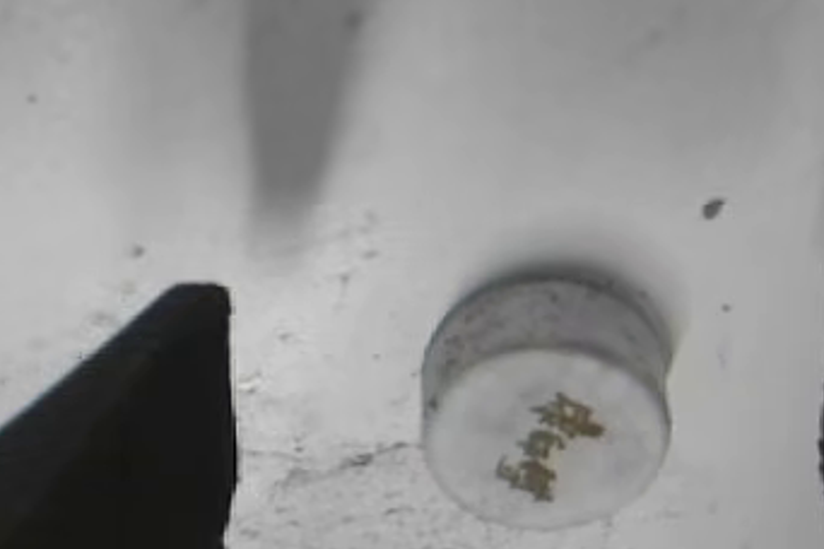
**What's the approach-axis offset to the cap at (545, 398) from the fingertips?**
0.7 centimeters

